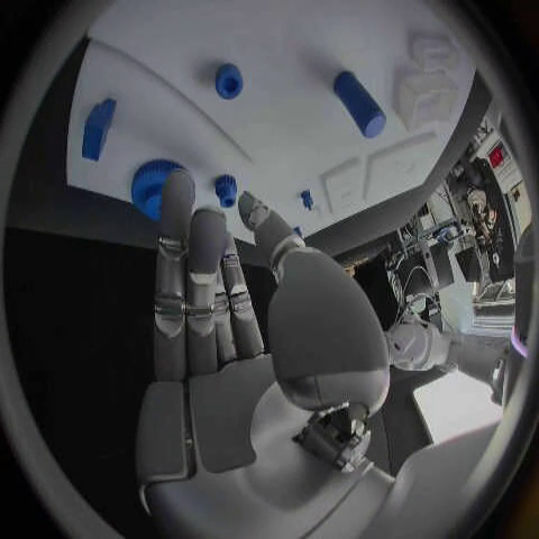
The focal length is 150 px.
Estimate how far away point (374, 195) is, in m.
0.222
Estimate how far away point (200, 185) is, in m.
0.135
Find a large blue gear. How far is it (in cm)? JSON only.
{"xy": [147, 188], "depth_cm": 10.1}
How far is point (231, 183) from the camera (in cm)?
13.0
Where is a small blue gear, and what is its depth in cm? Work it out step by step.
Pixel: (225, 190)
Endpoints: (222, 175), (230, 206)
Apparent span = sqrt((230 - 222)^2 + (206 - 175)^2) = 32 px
Physical span: about 2.6 cm
Depth = focal length * physical span / apparent span = 150 * 2.6 / 32 = 12.2 cm
